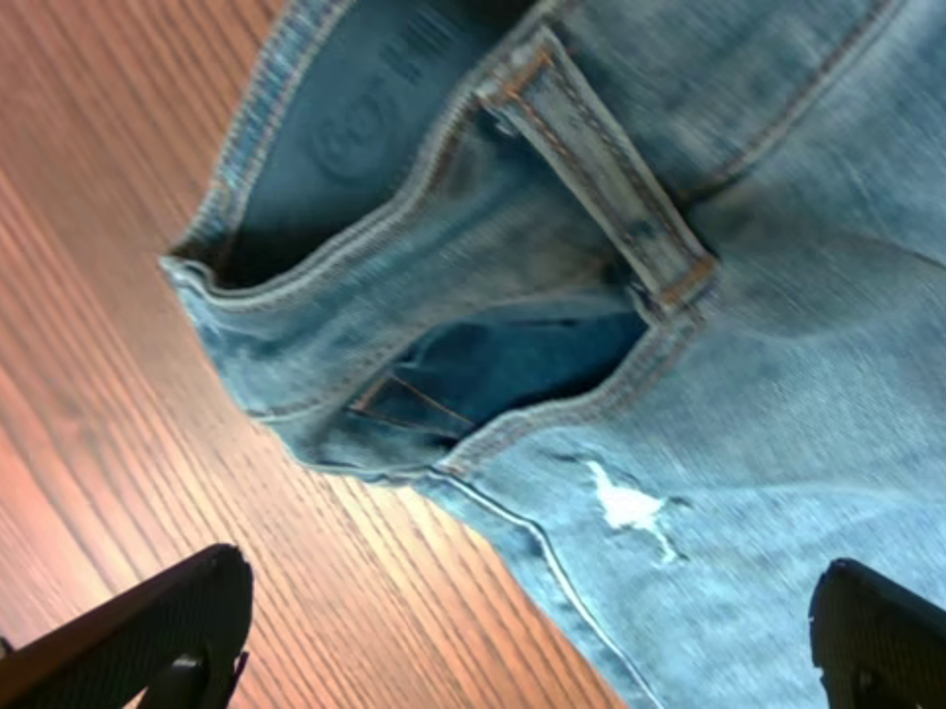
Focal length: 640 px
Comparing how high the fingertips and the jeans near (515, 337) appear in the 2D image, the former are lower.
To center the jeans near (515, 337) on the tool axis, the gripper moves 4 mm left and 8 mm up.
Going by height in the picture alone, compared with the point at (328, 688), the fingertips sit higher.
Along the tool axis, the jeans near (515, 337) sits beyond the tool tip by 71 mm.
